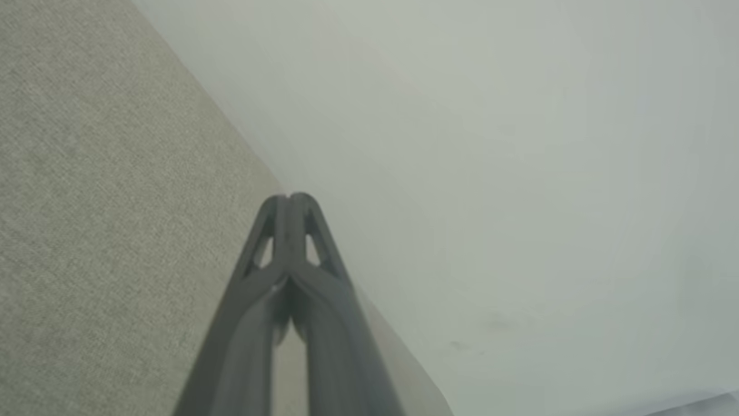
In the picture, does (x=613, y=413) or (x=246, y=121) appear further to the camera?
(x=613, y=413)

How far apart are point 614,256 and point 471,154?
0.343 metres

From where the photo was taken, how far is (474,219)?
0.753 meters

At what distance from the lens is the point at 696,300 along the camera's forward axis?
2.960ft

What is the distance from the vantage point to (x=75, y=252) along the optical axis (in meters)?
0.188

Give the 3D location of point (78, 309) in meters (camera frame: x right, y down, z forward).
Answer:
(-0.124, 0.044, 0.179)

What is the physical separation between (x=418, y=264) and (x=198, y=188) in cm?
56.5

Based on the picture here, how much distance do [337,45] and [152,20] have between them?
238 millimetres

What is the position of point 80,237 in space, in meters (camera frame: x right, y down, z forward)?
(-0.134, 0.014, 0.193)

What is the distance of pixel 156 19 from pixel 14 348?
0.490m

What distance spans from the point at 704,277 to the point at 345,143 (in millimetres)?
697

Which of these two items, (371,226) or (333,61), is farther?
(371,226)

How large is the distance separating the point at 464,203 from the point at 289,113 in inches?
12.32

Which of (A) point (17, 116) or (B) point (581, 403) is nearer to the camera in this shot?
(A) point (17, 116)

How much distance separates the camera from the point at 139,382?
0.638ft

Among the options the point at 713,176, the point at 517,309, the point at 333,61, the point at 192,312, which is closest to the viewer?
the point at 192,312

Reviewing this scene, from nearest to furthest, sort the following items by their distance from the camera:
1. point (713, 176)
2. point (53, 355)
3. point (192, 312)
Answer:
point (53, 355)
point (192, 312)
point (713, 176)

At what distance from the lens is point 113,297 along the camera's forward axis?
0.198 m

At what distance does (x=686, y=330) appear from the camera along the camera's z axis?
3.136 ft

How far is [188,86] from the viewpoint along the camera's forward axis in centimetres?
34.8

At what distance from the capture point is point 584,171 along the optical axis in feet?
2.316

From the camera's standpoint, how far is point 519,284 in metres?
0.854

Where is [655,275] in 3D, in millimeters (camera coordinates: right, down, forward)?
(504, 118, 857)
